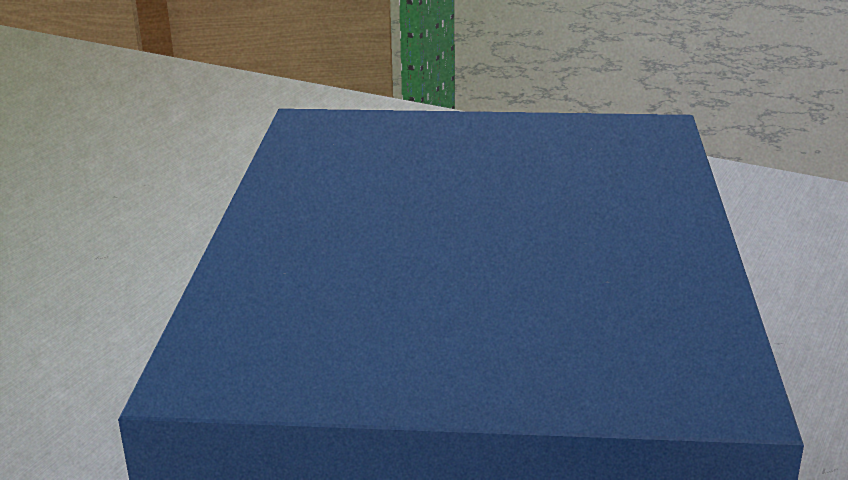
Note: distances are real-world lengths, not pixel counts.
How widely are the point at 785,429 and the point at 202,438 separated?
0.172 m

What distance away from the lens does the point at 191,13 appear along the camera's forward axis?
206.1cm

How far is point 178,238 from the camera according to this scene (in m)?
0.495

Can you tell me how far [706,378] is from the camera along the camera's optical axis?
0.348m

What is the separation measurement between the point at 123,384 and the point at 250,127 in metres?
0.233

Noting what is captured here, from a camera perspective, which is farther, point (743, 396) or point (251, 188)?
point (251, 188)

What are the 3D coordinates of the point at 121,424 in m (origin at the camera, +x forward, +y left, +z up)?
(0.337, 0.091, -0.055)

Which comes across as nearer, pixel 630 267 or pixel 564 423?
pixel 564 423

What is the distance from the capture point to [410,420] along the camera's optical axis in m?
0.332

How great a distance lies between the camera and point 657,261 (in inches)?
16.23

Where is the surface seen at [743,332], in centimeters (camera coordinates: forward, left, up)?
(37.0, -10.5, -3.0)

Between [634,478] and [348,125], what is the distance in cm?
25.4

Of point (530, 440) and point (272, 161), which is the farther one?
point (272, 161)

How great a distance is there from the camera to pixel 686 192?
462 mm

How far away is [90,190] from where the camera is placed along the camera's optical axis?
0.539m

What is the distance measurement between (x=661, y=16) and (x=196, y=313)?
3303mm

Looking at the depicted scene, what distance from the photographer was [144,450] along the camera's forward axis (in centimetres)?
34.1
